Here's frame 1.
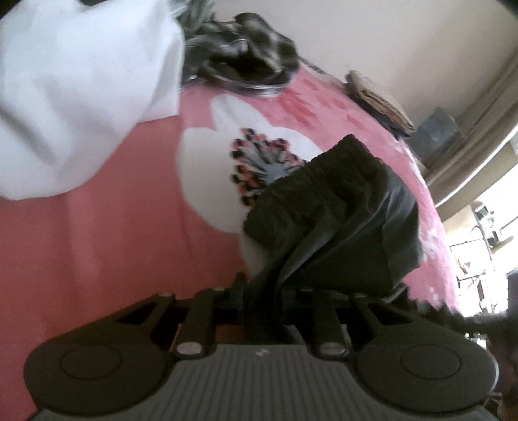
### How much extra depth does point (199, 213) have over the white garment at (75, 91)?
8.3 centimeters

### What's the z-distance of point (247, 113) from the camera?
28.5 centimeters

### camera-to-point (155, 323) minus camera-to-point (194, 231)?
-10.4 centimeters

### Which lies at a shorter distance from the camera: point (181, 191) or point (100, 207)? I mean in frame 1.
Point (100, 207)

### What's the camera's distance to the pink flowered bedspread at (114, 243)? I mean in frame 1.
13.4 centimeters

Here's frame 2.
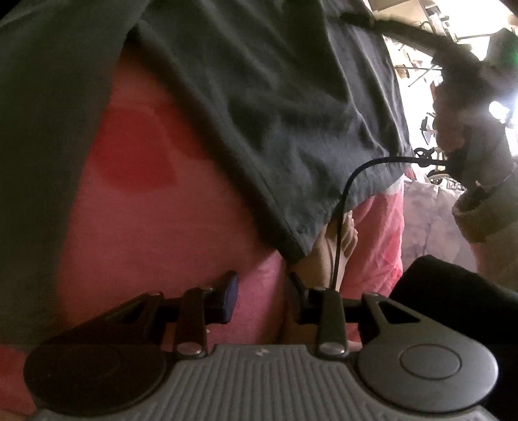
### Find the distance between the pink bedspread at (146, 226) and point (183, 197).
2.4 centimeters

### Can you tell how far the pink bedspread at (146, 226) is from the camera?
10.6 centimeters

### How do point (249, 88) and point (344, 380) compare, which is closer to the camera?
Point (344, 380)

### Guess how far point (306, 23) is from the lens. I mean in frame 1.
106.6 centimeters

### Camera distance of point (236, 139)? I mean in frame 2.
12.5 centimeters

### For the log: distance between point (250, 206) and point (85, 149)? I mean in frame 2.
9.6 centimeters

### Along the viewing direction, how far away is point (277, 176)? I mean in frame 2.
14.5 centimeters

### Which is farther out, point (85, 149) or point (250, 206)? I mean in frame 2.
Point (250, 206)

